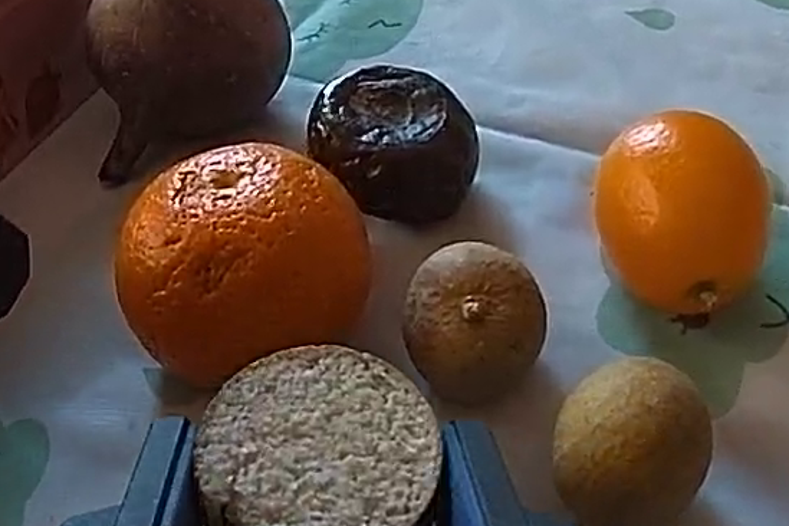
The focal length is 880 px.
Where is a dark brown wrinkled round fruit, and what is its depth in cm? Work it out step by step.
Position in the image: (393, 134)
Opposite edges: (337, 79), (459, 204)
Span in pixels = sqrt((459 - 337)^2 + (204 - 79)^2) = 175 px
Physical span: about 3.7 cm
Depth = focal length * physical span / span in pixels = 880 * 3.7 / 175 = 18.6 cm
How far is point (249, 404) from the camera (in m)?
0.117
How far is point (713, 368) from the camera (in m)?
0.152
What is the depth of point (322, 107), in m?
0.186
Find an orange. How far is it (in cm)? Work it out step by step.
Position in the image: (242, 250)
Opposite edges: (118, 302), (359, 214)
Span in pixels = sqrt((359 - 118)^2 + (302 - 214)^2) = 257 px
Physical span: about 4.5 cm
Depth = focal length * physical span / span in pixels = 880 * 4.5 / 257 = 15.4 cm
